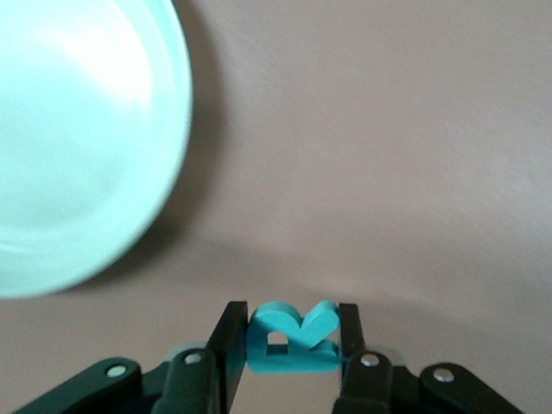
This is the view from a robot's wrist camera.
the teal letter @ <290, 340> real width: 2.9 cm.
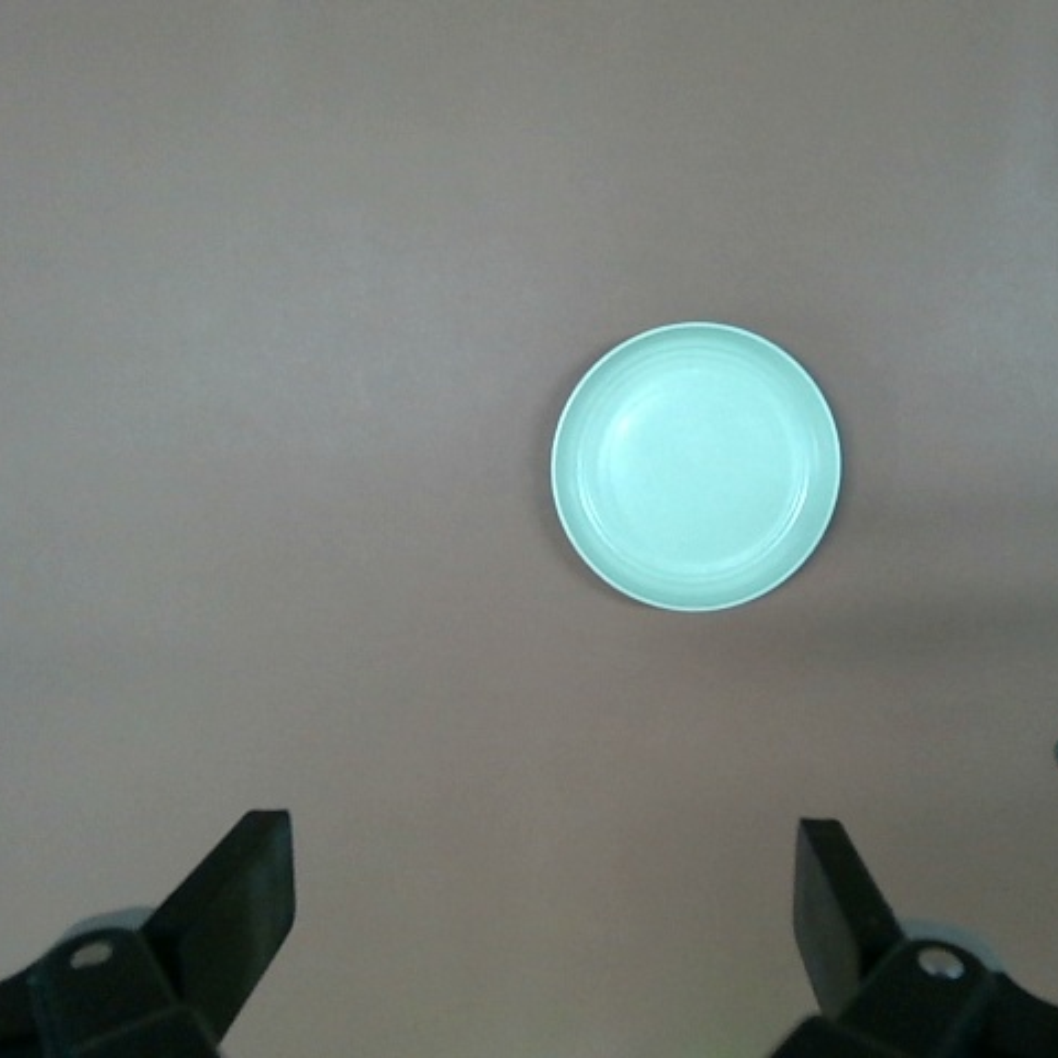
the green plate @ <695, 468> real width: 20.0 cm.
